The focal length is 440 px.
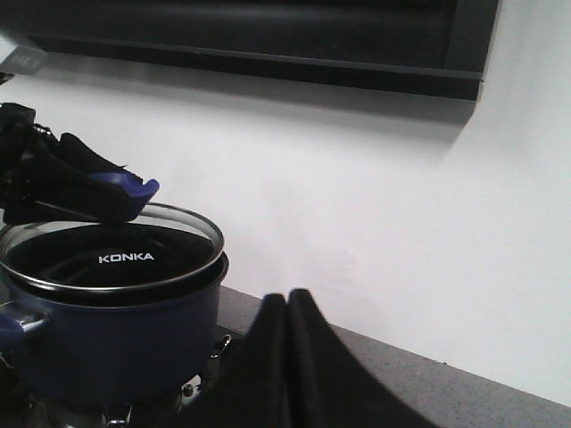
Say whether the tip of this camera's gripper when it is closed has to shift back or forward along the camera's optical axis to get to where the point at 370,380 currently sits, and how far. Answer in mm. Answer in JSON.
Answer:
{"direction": "back", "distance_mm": 44}

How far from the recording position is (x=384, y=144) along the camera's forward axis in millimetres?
516

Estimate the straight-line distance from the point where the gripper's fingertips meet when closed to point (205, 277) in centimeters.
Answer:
23.7

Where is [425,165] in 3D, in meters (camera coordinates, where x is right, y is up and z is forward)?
(0.155, 0.045, 0.499)

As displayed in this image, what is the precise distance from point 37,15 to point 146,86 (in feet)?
0.643

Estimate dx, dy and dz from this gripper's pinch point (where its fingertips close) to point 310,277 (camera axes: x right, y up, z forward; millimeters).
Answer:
(29, -68, 478)

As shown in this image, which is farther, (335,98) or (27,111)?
(335,98)

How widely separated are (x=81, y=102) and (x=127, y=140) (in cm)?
11.4

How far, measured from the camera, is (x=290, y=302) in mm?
104

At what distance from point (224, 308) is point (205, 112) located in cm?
27.6

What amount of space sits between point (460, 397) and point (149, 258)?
0.363 meters

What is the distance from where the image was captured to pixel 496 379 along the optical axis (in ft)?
1.668

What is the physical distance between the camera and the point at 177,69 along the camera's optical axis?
631 millimetres

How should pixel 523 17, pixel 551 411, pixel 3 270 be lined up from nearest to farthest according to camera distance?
pixel 3 270, pixel 523 17, pixel 551 411

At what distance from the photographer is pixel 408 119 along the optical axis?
1.636 feet

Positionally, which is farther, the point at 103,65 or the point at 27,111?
the point at 103,65

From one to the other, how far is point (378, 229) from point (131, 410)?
0.334 meters

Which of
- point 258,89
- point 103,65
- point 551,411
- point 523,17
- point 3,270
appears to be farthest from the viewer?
point 103,65

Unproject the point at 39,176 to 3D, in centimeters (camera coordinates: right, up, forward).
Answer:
(-17.4, 1.9, 30.7)

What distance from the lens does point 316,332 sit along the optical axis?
3.50 inches

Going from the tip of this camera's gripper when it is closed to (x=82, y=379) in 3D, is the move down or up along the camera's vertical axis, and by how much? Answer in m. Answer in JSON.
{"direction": "down", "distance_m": 0.087}

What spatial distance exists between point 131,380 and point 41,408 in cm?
11.7

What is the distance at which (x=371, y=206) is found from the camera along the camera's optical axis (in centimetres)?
53.7

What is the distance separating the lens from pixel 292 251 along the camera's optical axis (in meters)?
0.600

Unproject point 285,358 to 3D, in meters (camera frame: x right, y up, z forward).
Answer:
(-0.001, -0.030, 0.087)

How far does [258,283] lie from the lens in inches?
25.09
